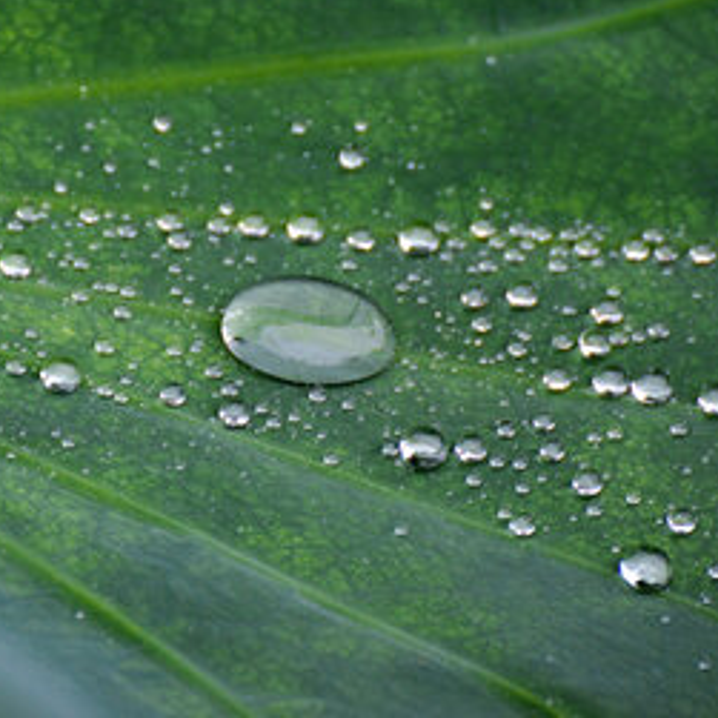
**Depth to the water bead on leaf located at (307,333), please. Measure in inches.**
It's roughly 7.8 inches from the lens.

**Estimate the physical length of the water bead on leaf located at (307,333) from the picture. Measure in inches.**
Somewhere around 0.6 inches.

